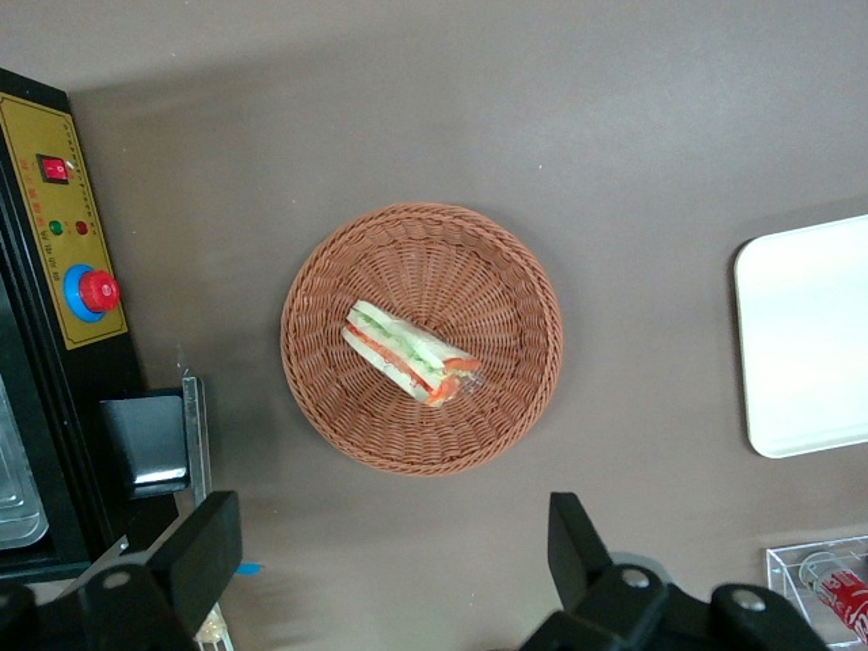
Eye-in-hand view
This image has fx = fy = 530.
(1) If the image's left-right axis were reversed, which side of the red button at [82, 228] would the sandwich be on: right or left?
(1) left (2) right
Solution: 1
(2) Suppose I rotate this shot 90° clockwise to make it portrait. Will the red button at [82, 228] sit lower or higher in the frame than the sandwich?
(1) lower (2) higher
Solution: 2
(3) For the longest reach from an image edge to the cream tray at [806, 341], should the arm enter from the left or right edge?
(1) right (2) left
Solution: 2
